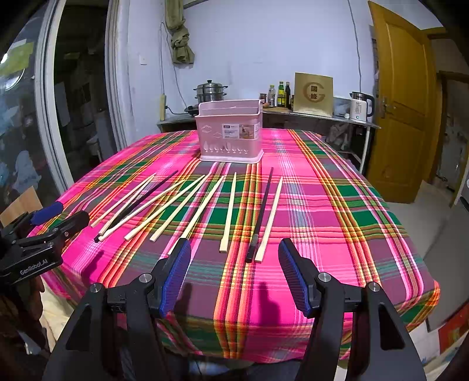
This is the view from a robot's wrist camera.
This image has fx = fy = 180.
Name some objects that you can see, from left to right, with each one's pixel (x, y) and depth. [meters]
1. black chopstick: [130, 208]; 0.270 m
2. light wooden chopstick: [185, 233]; 0.216 m
3. light wooden chopstick: [224, 242]; 0.203 m
4. plaid tablecloth: [227, 306]; 0.137 m
5. pink plastic basket: [228, 131]; 0.373 m
6. black chopstick: [249, 256]; 0.185 m
7. light wooden chopstick: [258, 258]; 0.179 m
8. clear plastic bottle: [271, 97]; 1.477 m
9. yellow-green bottle: [281, 102]; 1.466 m
10. gold cardboard box: [313, 94]; 1.033 m
11. white electric kettle: [359, 105]; 0.954 m

